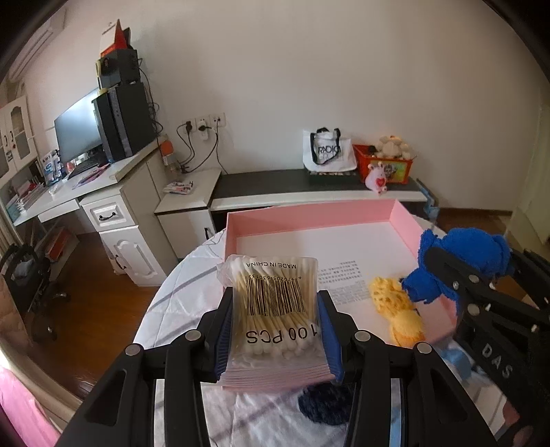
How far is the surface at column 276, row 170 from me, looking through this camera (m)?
Somewhere near 1.365 m.
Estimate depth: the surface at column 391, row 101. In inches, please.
Around 40.6 in.
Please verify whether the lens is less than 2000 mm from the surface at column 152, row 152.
yes
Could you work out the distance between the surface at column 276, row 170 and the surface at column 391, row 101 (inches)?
About 35.6 in, straight-line.
